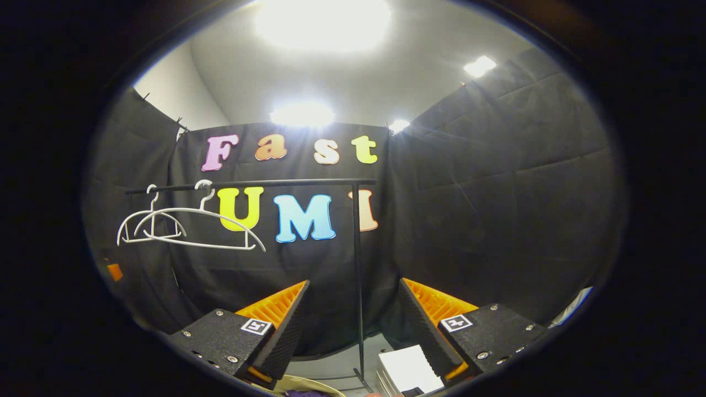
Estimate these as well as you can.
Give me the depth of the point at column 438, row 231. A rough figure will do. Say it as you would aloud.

eighty centimetres

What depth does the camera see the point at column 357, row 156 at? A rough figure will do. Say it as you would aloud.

one hundred twenty-five centimetres

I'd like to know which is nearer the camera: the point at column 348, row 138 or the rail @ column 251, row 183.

the rail @ column 251, row 183

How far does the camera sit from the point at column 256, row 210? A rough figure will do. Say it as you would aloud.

ninety-one centimetres

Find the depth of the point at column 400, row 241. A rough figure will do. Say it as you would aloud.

one hundred eight centimetres

